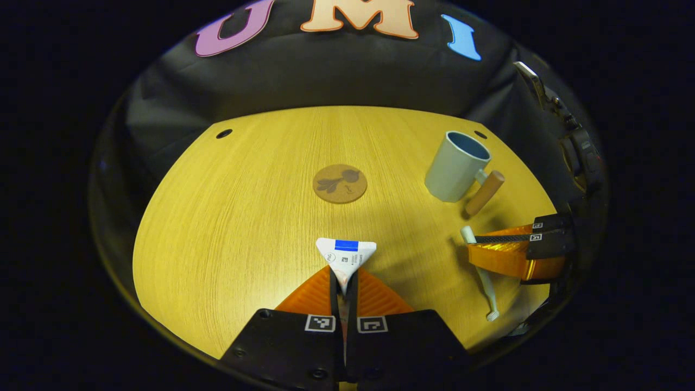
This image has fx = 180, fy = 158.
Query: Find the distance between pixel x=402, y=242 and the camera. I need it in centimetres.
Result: Approximately 20.5cm.
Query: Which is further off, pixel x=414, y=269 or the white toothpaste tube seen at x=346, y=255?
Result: The farther one is pixel x=414, y=269.
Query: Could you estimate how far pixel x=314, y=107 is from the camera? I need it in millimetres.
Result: 480mm.
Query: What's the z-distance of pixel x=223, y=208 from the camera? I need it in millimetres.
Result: Looks like 226mm.
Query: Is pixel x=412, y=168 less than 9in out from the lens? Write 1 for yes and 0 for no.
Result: 0
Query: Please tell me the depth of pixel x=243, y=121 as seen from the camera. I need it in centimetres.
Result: I'd estimate 42.9cm.
